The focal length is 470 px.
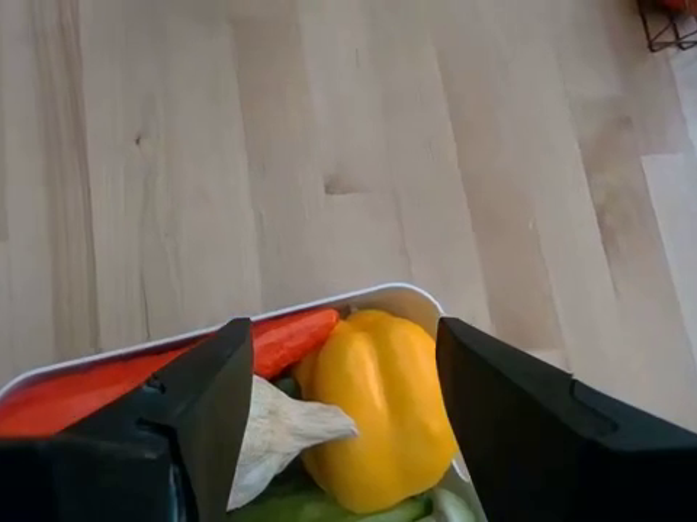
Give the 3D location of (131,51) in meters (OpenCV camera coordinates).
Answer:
(-0.141, -0.136, 0.292)

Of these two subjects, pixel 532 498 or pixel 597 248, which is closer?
pixel 532 498

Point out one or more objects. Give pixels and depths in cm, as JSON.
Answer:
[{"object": "orange carrot", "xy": [84, 393], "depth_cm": 16.8}, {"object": "yellow pepper", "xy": [379, 392], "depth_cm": 19.3}]

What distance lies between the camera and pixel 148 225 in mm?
272

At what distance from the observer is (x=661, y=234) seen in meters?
0.357

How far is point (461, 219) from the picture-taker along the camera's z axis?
1.056ft

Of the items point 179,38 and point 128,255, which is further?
point 179,38

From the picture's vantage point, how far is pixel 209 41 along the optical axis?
0.306 meters

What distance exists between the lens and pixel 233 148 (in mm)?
294

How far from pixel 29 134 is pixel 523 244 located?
12.71 inches

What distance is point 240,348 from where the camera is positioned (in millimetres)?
87

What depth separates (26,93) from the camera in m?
0.271

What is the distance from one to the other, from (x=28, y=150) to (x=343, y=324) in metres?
0.218

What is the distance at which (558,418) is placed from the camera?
0.066m

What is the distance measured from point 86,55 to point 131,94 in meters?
0.039

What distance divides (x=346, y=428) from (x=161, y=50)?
264 millimetres

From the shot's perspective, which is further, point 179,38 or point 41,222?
point 179,38

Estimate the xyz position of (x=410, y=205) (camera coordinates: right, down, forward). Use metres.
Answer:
(0.040, -0.037, 0.315)
